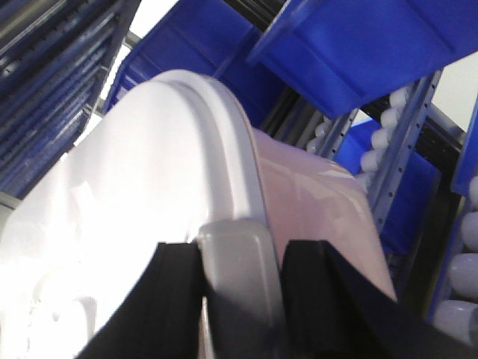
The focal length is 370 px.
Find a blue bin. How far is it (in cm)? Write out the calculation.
Location: (344, 52)
Edge pixels: (250, 59), (458, 59)
Apparent size = 458 - 250 = 208 px
Actual size: about 28.0 cm
Depth = focal length * actual size / apparent size = 370 * 28.0 / 208 = 49.8 cm
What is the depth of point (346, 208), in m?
0.195
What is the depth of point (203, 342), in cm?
9.3
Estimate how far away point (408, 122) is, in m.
0.448
